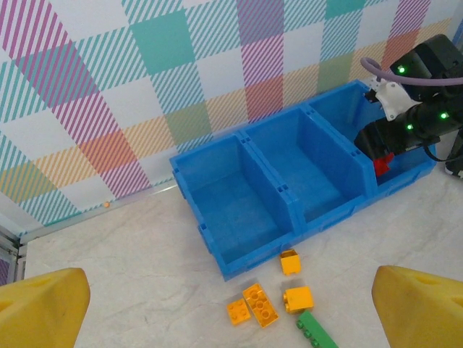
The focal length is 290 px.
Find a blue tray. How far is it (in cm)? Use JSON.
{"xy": [270, 184], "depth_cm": 49.4}
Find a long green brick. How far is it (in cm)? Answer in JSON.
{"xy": [312, 330], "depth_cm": 41.8}
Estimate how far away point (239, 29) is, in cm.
49.7
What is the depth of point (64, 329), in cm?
8.1
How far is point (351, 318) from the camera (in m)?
0.447
